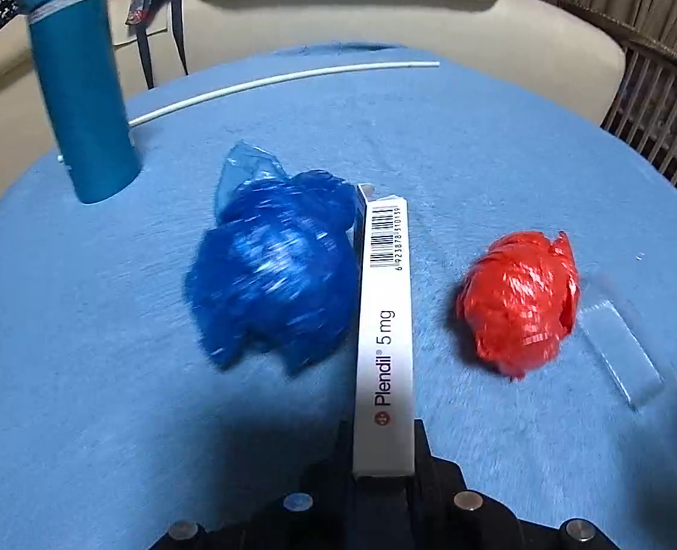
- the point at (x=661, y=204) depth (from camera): 30.8 cm
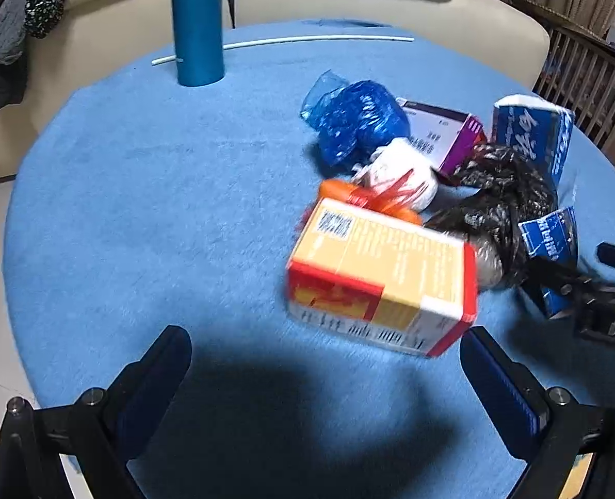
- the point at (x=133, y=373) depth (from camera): 7.5 cm
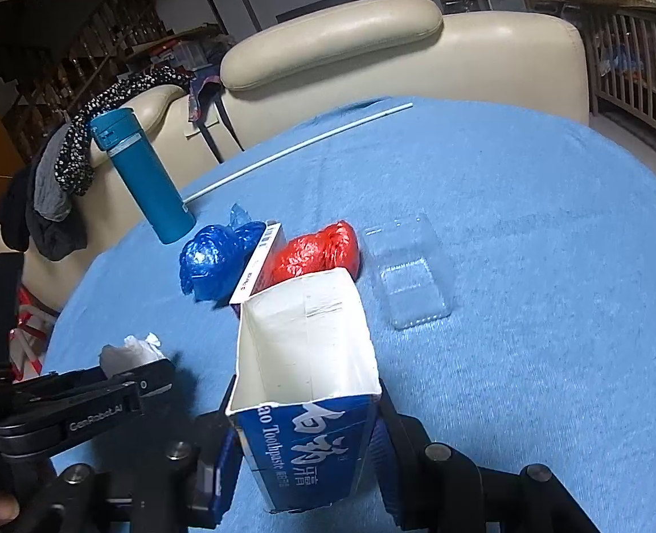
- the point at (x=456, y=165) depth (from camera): 40.2 cm
